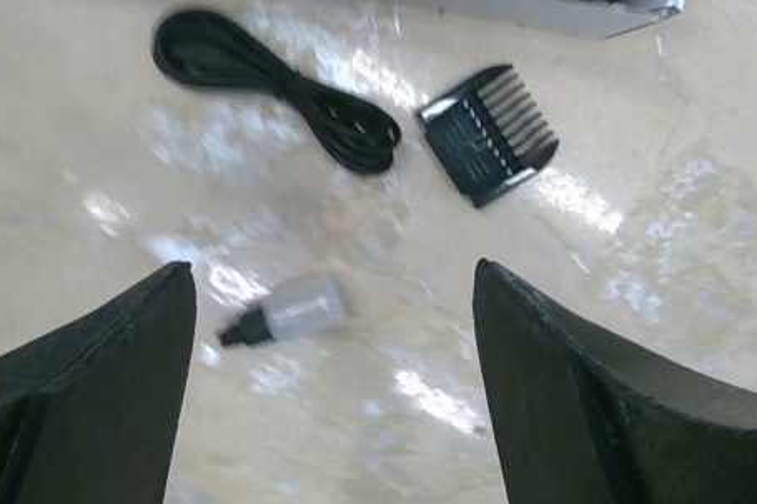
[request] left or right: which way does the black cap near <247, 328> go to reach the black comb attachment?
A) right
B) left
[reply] A) right
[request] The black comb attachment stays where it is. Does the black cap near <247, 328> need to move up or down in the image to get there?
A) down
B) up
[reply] B) up
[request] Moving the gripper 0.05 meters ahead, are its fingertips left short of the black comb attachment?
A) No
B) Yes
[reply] B) Yes
